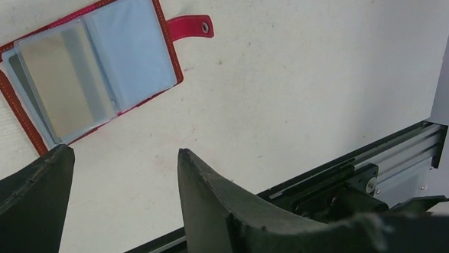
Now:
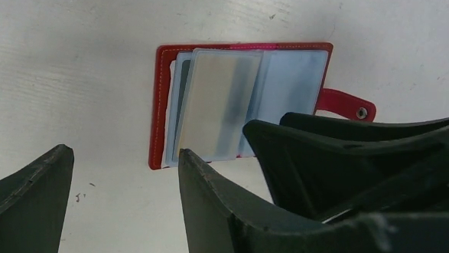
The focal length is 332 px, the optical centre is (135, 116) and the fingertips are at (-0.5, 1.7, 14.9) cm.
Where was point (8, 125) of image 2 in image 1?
out of view
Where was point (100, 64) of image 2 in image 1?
out of view
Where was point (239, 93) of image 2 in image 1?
[83, 61]
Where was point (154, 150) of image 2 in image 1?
[35, 141]
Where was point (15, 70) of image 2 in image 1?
out of view
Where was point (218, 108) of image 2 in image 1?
[71, 81]
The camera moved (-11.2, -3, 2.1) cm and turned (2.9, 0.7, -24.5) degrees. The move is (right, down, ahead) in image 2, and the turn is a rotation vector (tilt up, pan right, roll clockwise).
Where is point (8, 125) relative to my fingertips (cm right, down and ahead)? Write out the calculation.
Match in image 1: out of view, so can't triangulate
Estimated depth ≈ 23.1 cm
Right of the camera = (x − centre x) × depth ÷ focal length = (8 − 135) × 23.1 ÷ 332 = -8.8 cm
Down from the camera = (y − centre y) × depth ÷ focal length = (125 − 116) × 23.1 ÷ 332 = 0.6 cm
From the fingertips = (right, down, depth) − fingertips = (-8.8, 0.6, 23.1) − (-0.5, 1.7, 14.9) = (-8.3, -1.1, 8.2) cm
Is that point where the fingertips would close? no
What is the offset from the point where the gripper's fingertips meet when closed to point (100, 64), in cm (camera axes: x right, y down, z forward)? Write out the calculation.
Match in image 1: out of view, so can't triangulate
Estimated depth ≈ 23.3 cm
Right of the camera = (x − centre x) × depth ÷ focal length = (100 − 135) × 23.3 ÷ 332 = -2.5 cm
Down from the camera = (y − centre y) × depth ÷ focal length = (64 − 116) × 23.3 ÷ 332 = -3.6 cm
From the fingertips = (right, down, depth) − fingertips = (-2.5, -3.6, 23.3) − (-0.5, 1.7, 14.9) = (-2.0, -5.3, 8.4) cm
Is that point where the fingertips would close? no
